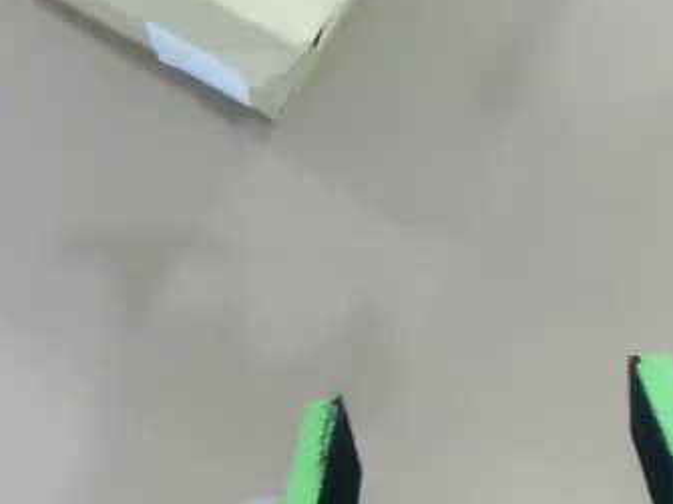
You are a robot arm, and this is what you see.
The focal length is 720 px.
Is distance camera to pixel <390, 79> smaller than 20 cm? (yes/no) -> No.
Is distance camera to pixel <119, 370> smaller than 10 cm? (yes/no) -> No.
Is distance camera to pixel <143, 272> smaller than 64 cm? (yes/no) -> Yes.
